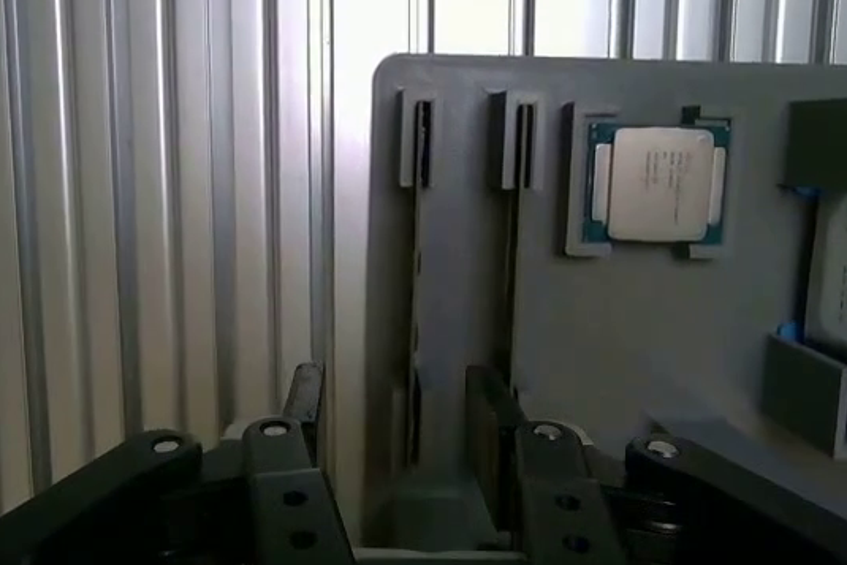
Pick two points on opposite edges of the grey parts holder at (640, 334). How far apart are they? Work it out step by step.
Actual size: about 17.2 cm
Edge pixels: (370, 260), (805, 270)
Size in the image = sqrt((805 - 370)^2 + (270 - 260)^2) = 435 px
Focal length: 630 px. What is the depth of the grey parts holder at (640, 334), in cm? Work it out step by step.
Distance = focal length * actual size / size in the image = 630 * 17.2 / 435 = 24.9 cm
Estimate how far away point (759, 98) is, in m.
0.24
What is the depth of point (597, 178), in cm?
22.9
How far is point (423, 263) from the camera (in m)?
0.24
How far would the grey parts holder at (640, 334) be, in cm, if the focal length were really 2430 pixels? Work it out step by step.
Distance = focal length * actual size / size in the image = 2430 * 17.2 / 435 = 96.1 cm
